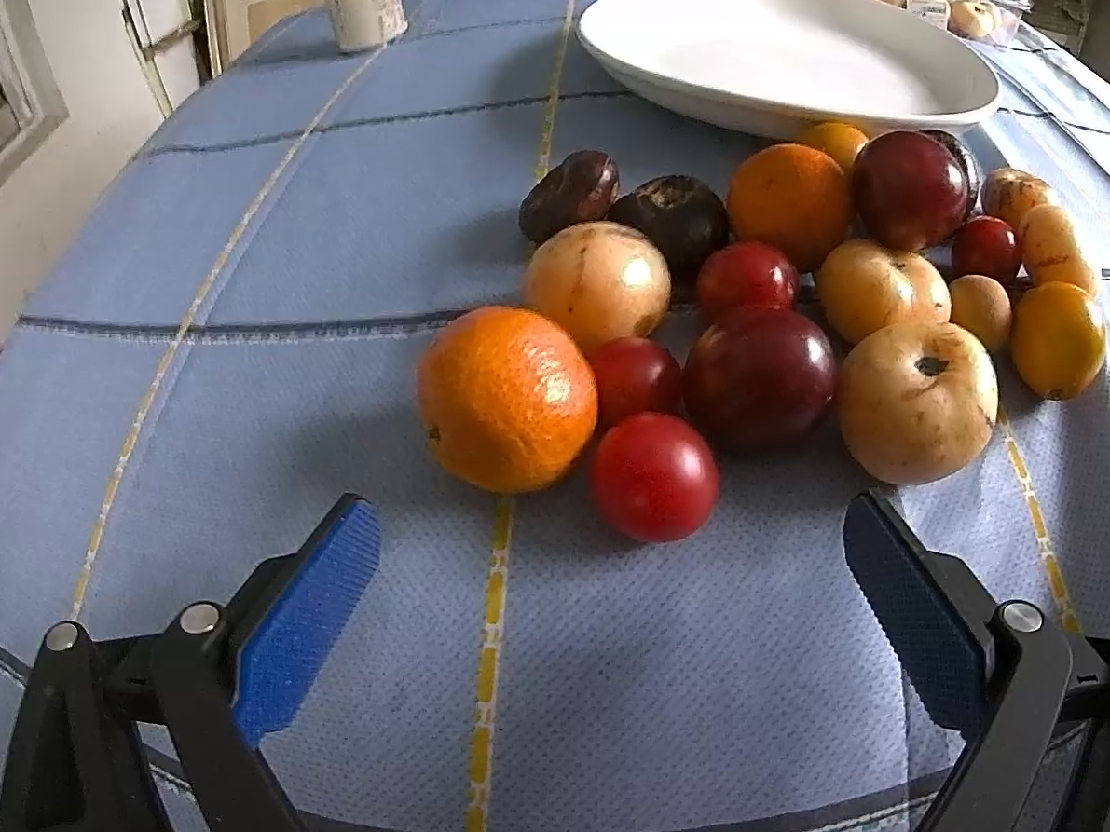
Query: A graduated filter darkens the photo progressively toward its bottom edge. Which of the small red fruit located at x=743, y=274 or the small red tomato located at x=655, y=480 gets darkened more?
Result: the small red tomato
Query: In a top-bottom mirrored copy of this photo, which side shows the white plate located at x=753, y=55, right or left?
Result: right
